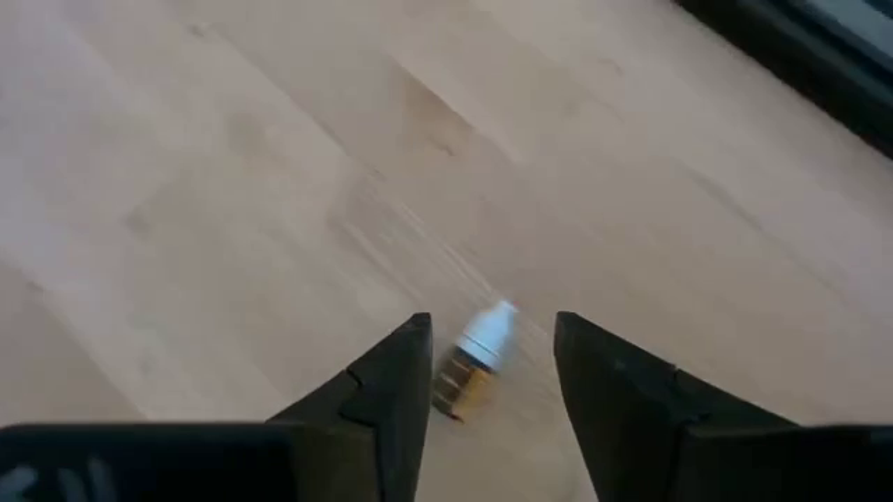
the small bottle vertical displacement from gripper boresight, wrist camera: 4.3 centimeters down
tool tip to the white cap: 6.8 centimeters
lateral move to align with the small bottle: 0.3 centimeters to the left
